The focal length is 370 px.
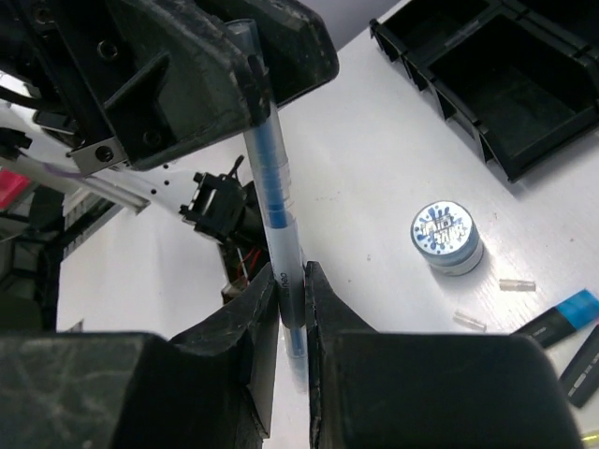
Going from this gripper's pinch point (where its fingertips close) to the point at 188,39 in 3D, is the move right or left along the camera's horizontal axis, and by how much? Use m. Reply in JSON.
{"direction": "left", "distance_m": 0.026}

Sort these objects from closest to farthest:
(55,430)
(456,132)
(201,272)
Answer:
(55,430), (456,132), (201,272)

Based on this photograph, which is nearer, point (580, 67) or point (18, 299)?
point (580, 67)

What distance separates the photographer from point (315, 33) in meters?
0.093

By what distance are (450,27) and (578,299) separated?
43.4 centimetres

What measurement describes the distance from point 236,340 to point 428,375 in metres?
0.048

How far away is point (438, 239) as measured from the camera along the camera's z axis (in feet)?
1.238

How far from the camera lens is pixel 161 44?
109 millimetres

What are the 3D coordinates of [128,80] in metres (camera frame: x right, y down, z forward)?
(-0.065, -0.051, 0.132)

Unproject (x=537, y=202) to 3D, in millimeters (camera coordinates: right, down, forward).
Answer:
(257, -22, 406)

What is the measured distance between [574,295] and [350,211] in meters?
0.280

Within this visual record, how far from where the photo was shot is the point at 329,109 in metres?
0.634

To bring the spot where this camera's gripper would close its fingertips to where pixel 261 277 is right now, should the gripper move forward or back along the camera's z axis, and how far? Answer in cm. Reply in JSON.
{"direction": "back", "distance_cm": 2.7}

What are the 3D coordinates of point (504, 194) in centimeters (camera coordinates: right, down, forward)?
(23.1, -3.3, 42.9)

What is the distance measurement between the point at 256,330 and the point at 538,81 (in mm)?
514

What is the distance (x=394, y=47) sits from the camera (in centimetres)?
51.4

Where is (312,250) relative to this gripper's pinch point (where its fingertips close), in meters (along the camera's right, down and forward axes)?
(0.012, 0.022, 0.392)

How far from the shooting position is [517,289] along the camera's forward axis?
1.255 feet

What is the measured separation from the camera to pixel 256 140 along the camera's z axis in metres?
0.102

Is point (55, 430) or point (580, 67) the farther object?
point (580, 67)

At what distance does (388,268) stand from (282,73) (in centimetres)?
39.8

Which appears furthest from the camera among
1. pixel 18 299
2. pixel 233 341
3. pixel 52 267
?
pixel 52 267

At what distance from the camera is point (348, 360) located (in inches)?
1.38

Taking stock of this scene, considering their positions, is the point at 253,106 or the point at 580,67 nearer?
the point at 253,106

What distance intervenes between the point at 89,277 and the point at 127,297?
17.2cm

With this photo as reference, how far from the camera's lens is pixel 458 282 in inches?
16.46

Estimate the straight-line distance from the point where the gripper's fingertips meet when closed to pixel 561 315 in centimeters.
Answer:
32.0
